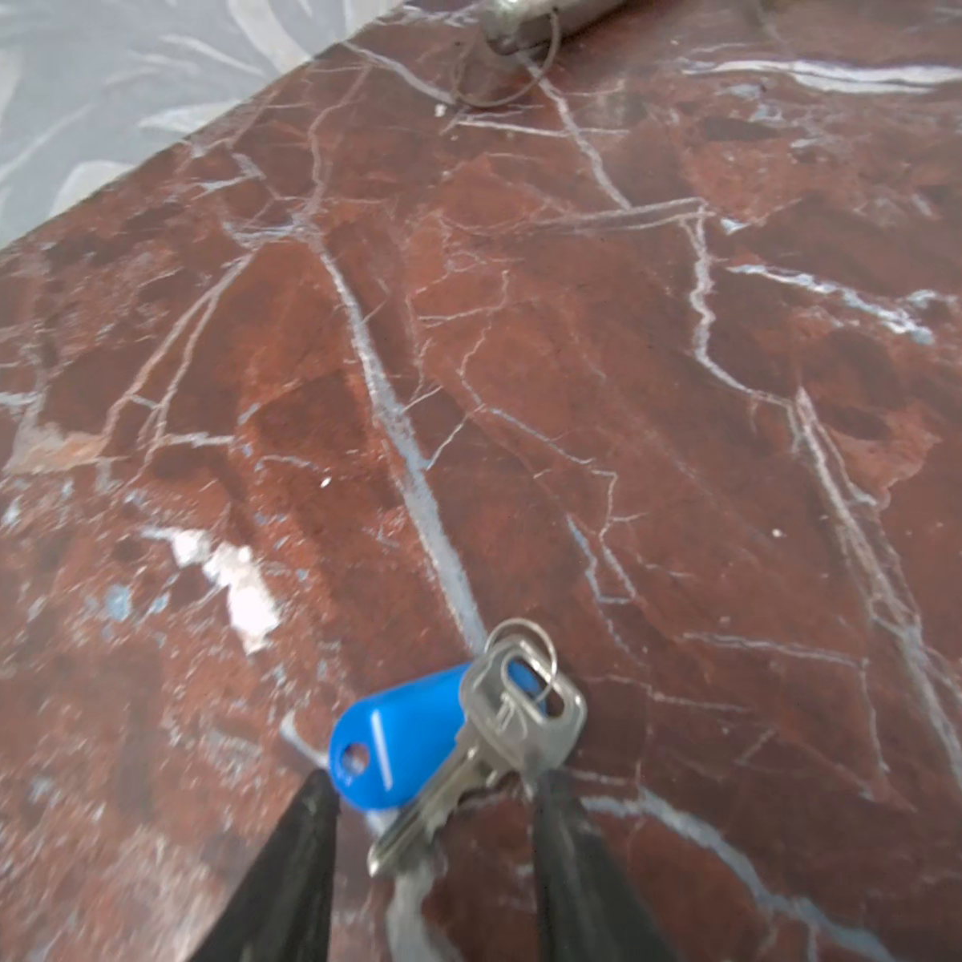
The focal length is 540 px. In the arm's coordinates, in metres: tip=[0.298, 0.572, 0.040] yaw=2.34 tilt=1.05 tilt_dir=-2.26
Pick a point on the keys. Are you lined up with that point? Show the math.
Keys: at (502, 732)
Where the gripper would land if it went straight down: (441, 804)
Gap right in the picture: about 0.013 m
Gap up in the picture: about 0.012 m
Picture right, in the arm's axes = (cos(yaw), sin(yaw)) = (cos(2.34), sin(2.34)) = (-0.696, 0.718)
Picture up, in the arm's axes = (-sin(yaw), cos(yaw)) = (-0.718, -0.696)
Move = gap right * picture right + gap up * picture up = 0.013 * (-0.696, 0.718) + 0.012 * (-0.718, -0.696) = (-0.018, 0.001) m
New position = tip + move = (0.298, 0.572) + (-0.018, 0.001) = (0.280, 0.573) m
Distance to move = sqrt((-0.018)^2 + 0.001^2) = 0.018 m
Lined up (within 0.02 m)? 0.018 < 0.02, so yes
